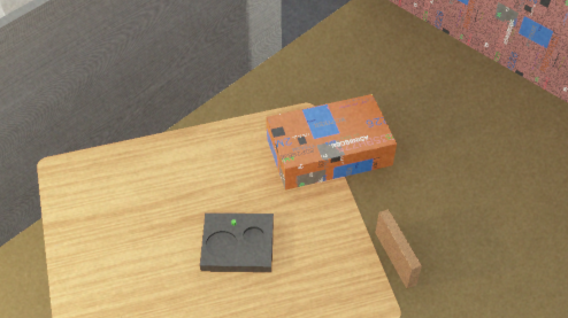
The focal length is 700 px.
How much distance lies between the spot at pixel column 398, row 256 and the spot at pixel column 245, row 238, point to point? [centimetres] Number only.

22.1

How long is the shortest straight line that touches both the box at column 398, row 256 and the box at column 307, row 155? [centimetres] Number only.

11.1

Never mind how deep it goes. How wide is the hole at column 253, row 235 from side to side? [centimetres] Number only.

3.1

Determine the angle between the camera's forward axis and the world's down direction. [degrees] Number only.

40

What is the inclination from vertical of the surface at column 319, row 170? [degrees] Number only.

0

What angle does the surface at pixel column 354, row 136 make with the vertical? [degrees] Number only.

90

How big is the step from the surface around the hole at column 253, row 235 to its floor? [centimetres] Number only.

0.6

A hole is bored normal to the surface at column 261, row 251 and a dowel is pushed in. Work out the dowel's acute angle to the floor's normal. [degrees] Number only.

0

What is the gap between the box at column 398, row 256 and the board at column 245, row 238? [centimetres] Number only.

15.1

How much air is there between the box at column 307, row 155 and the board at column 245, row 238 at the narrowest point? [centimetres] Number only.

5.8

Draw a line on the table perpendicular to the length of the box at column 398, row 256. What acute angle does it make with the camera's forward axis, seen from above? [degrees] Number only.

69

